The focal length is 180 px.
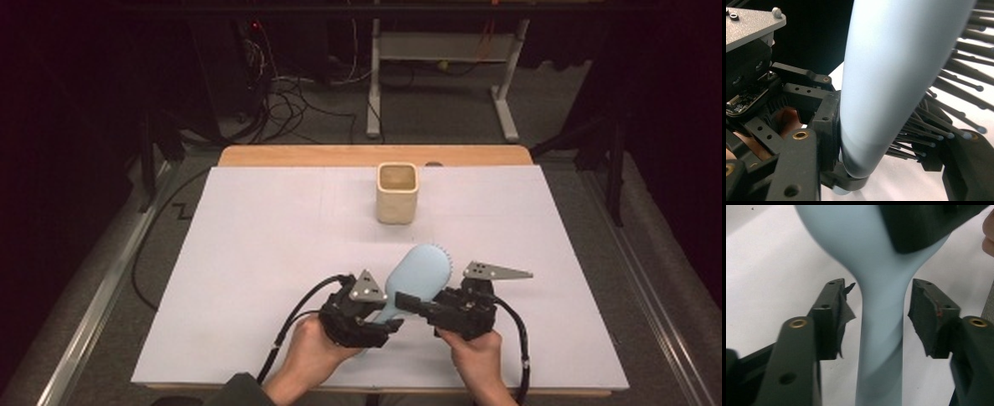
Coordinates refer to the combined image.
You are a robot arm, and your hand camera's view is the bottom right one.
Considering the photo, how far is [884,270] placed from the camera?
0.074 metres

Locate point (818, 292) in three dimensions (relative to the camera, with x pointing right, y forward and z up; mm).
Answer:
(-41, 183, 13)

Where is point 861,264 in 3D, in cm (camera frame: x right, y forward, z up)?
(0.1, 7.2, 1.6)

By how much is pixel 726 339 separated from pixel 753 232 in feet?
0.393

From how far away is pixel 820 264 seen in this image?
7.74 inches

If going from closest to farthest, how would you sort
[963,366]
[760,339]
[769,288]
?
1. [963,366]
2. [760,339]
3. [769,288]

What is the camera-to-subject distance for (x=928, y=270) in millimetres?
204

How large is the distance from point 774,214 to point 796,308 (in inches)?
5.02

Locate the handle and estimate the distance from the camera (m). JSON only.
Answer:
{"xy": [880, 343], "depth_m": 0.091}

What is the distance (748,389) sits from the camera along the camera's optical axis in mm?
63

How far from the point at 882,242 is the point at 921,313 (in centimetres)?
4.8

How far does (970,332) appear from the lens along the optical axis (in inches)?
2.68

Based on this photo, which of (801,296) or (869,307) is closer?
(869,307)

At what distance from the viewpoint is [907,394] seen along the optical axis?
151 millimetres

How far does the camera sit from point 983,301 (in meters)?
0.192

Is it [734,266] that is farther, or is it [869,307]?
[734,266]

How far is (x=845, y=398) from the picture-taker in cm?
14.6
